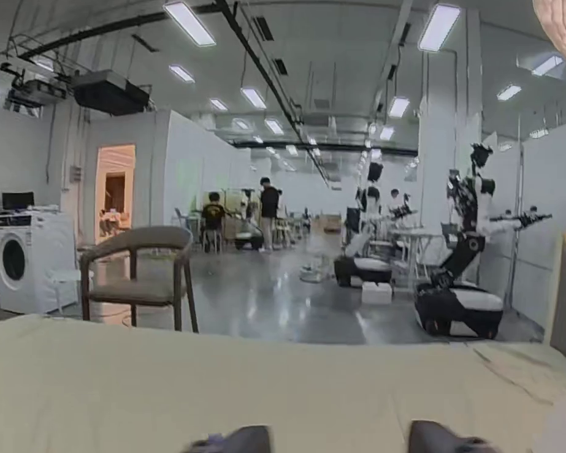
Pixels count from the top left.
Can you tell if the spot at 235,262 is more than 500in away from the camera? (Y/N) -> N.
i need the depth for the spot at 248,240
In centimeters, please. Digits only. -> 763.7
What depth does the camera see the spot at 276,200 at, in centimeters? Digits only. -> 743.1
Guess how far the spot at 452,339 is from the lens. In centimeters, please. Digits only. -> 230.3
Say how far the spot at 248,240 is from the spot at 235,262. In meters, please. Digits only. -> 1.602
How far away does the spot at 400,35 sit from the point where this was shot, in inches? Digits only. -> 213.7
